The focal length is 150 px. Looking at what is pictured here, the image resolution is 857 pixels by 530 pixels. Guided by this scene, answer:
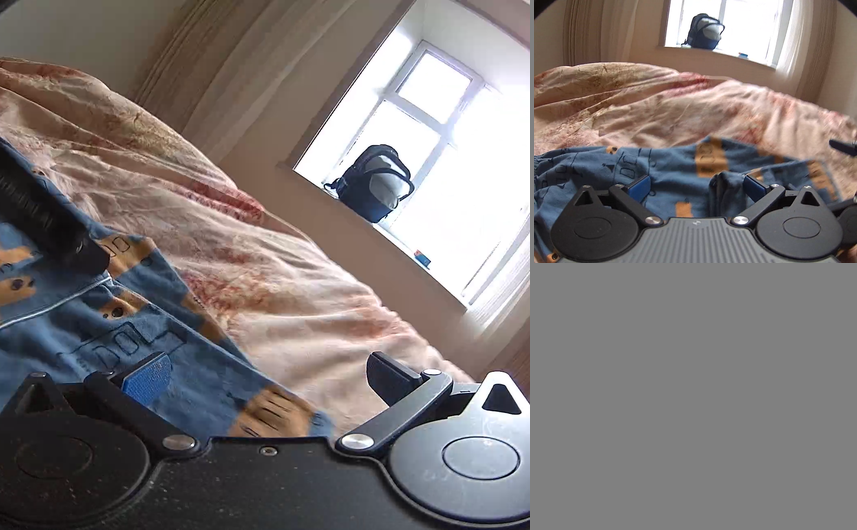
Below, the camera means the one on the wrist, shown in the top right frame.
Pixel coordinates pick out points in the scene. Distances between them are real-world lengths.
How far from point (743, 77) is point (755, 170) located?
1546 millimetres

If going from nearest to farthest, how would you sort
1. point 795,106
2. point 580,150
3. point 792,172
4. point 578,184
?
point 578,184 < point 580,150 < point 792,172 < point 795,106

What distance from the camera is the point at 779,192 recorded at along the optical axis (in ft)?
0.26

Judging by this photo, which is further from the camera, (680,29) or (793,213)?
(680,29)

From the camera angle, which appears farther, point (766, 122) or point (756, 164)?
point (766, 122)

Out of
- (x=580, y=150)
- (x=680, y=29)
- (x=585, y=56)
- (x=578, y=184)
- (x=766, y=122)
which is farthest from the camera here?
(x=680, y=29)

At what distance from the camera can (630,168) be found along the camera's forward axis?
15.5cm

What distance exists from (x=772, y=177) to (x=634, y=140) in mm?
200

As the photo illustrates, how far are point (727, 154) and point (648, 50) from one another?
1592 mm

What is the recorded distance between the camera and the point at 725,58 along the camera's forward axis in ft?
4.54

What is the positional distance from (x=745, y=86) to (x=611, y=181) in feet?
1.35

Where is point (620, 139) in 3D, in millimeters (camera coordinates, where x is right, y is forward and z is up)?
(-115, 204, 0)

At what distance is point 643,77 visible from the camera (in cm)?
34.4

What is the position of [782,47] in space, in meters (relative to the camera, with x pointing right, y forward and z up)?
(0.951, 1.226, 1.017)

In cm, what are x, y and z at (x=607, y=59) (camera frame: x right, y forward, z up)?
(-99.1, 126.9, 89.4)

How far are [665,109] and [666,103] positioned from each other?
1.7cm

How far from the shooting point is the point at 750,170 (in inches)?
7.34

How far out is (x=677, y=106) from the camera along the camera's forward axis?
264 millimetres

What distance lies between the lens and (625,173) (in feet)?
0.49

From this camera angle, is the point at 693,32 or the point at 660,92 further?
the point at 693,32

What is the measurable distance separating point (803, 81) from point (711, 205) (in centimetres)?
174.8

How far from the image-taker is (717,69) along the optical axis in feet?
4.77

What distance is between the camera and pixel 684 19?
1648 millimetres
